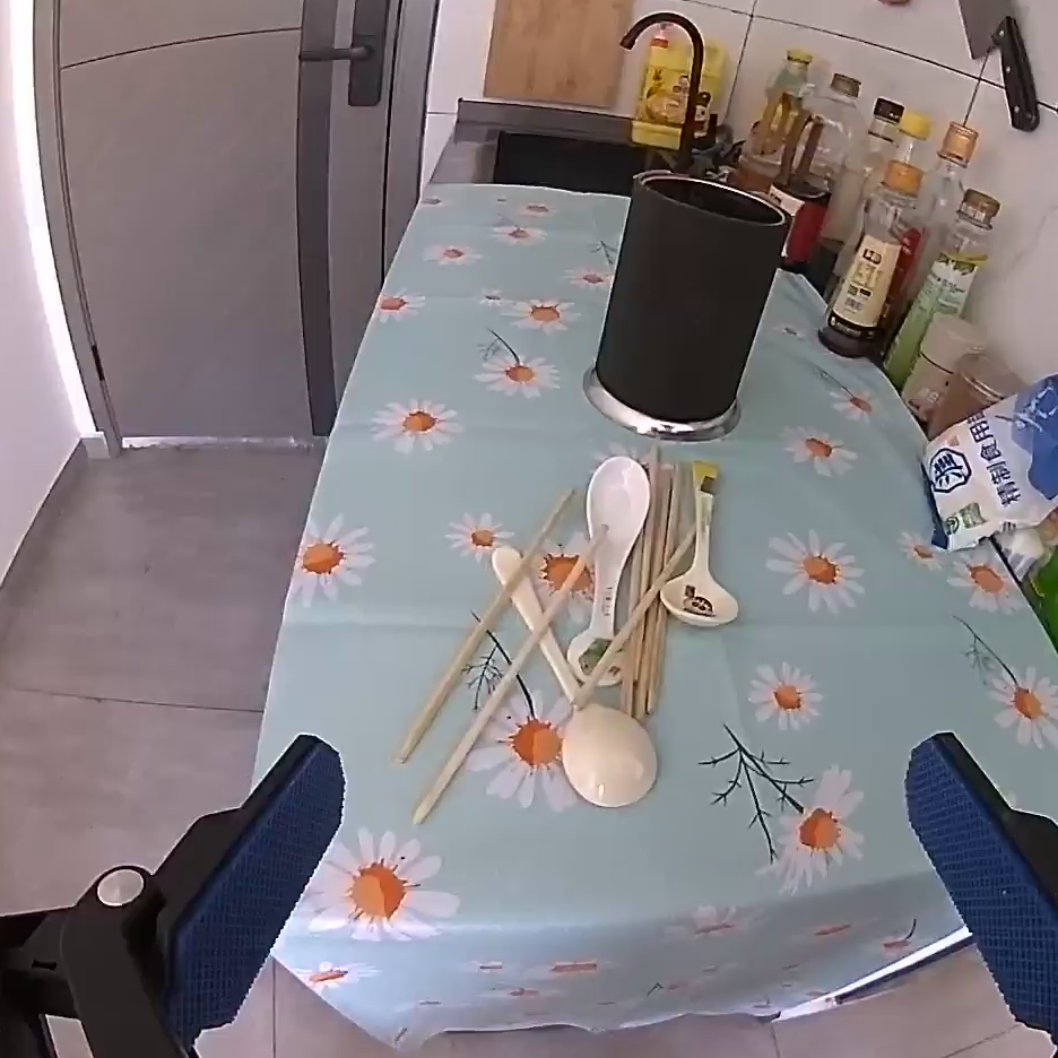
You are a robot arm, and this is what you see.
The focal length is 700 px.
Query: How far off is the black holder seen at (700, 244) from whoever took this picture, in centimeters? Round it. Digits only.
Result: 40
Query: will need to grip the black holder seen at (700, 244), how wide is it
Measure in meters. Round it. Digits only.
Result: 0.10
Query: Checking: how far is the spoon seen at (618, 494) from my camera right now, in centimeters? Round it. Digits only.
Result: 41
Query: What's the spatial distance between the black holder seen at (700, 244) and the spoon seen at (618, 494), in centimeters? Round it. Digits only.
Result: 16
